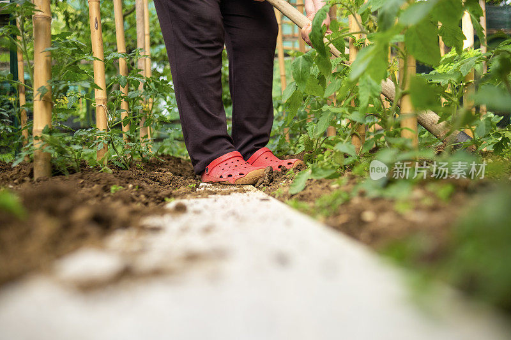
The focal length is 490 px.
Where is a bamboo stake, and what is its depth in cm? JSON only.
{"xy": [353, 53], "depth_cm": 184.7}
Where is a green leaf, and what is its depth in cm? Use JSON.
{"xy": [319, 30], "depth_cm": 140.8}
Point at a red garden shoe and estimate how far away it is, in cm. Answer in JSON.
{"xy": [232, 170], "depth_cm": 199.7}
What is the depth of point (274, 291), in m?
0.892
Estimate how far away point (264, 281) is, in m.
0.907
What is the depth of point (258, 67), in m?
2.281
